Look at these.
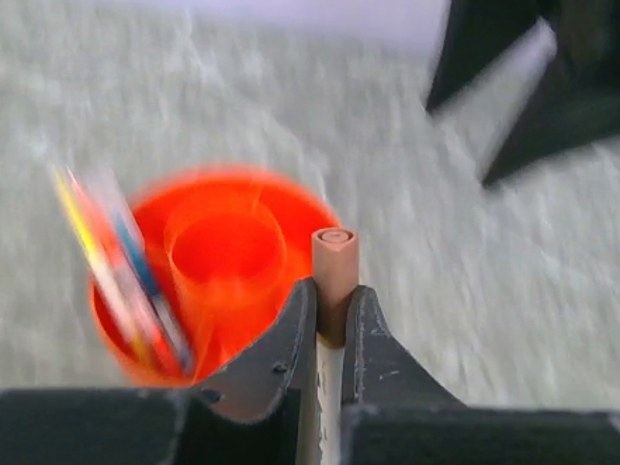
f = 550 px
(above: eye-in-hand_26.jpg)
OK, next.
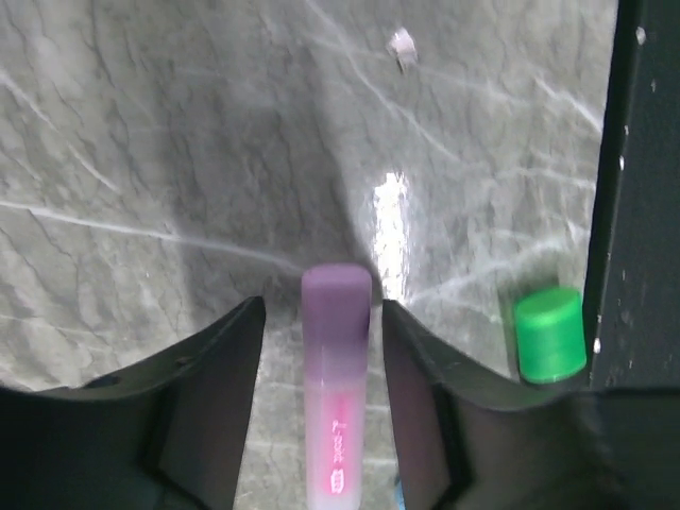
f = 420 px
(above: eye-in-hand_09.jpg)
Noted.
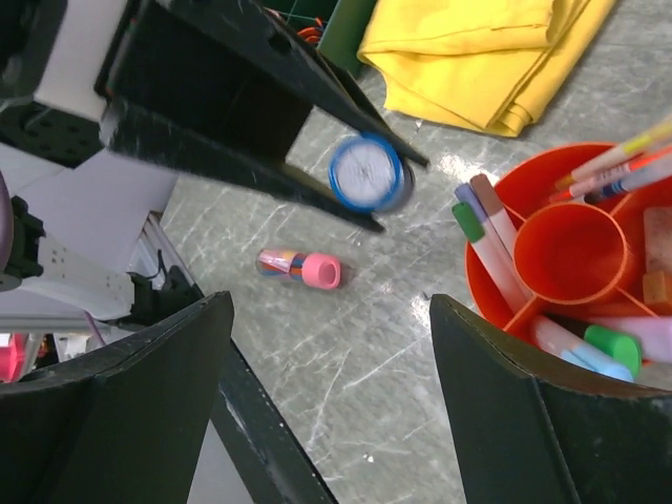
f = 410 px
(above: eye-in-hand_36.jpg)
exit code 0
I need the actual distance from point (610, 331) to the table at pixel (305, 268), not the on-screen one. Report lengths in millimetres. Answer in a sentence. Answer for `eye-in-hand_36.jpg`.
The actual distance between point (610, 331) and the table at pixel (305, 268) is close to 337 millimeters.
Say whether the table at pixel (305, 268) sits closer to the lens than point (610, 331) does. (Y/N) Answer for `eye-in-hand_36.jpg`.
N
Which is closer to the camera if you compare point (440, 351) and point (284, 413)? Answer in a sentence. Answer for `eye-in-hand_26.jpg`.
In the comparison between point (440, 351) and point (284, 413), the closer to the camera is point (284, 413).
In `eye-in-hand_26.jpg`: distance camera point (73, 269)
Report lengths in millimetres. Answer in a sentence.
In camera coordinates, point (73, 269) has a depth of 427 millimeters.
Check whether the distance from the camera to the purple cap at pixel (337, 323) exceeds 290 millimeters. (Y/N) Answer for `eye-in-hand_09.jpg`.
N
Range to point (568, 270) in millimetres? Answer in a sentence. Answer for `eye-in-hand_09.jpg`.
Along the camera's viewing axis, point (568, 270) is 166 millimeters out.
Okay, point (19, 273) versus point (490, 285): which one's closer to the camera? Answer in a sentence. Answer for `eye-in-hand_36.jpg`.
Weighing point (19, 273) against point (490, 285) for camera distance, the nearer is point (490, 285).
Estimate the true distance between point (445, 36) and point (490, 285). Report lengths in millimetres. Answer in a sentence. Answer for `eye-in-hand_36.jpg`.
The distance of point (445, 36) from point (490, 285) is about 275 millimeters.
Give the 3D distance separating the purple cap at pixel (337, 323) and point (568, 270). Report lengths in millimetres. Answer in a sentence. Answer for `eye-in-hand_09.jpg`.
The estimated distance from point (568, 270) to the purple cap at pixel (337, 323) is 99 millimeters.
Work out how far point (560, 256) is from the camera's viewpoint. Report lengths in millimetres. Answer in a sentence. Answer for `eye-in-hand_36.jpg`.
Point (560, 256) is at a depth of 330 millimeters.
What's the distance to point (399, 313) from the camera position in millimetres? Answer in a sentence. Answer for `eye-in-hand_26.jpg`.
In camera coordinates, point (399, 313) has a depth of 426 millimeters.
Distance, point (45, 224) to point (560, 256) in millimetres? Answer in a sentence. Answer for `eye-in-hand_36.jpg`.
The real-world distance between point (45, 224) and point (560, 256) is approximately 913 millimeters.
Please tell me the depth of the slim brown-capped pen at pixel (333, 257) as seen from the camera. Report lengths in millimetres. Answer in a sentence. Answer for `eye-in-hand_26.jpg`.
Relative to the camera, the slim brown-capped pen at pixel (333, 257) sits at a depth of 134 millimeters.
